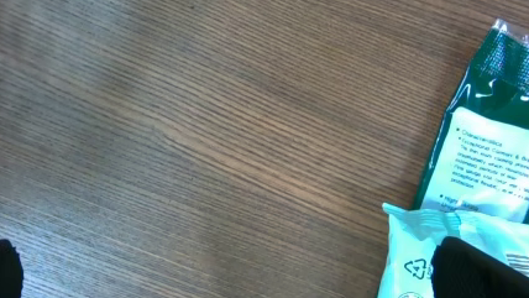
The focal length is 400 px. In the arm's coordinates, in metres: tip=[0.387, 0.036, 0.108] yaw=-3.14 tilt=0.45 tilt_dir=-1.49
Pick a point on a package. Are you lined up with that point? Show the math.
Package: pixel (523, 245)
Where the gripper would land: (236, 183)
Offset right in the picture ≈ 0.134 m
Offset up in the picture ≈ -0.023 m
Picture right, in the arm's axes = (cos(yaw), sin(yaw)) = (cos(-3.14), sin(-3.14)) = (-1.000, -0.002)
Picture up, in the arm's axes = (-sin(yaw), cos(yaw)) = (0.002, -1.000)
Move = offset right * picture right + offset up * picture up = 0.134 * (-1.000, -0.002) + (-0.023) * (0.002, -1.000) = (-0.134, 0.023) m
New position = tip + move = (0.387, 0.036) + (-0.134, 0.023) = (0.253, 0.059) m
Distance to move = sqrt((-0.134)^2 + 0.023^2) = 0.136 m
Lined up (within 0.02 m)? 0.136 >= 0.02, so no
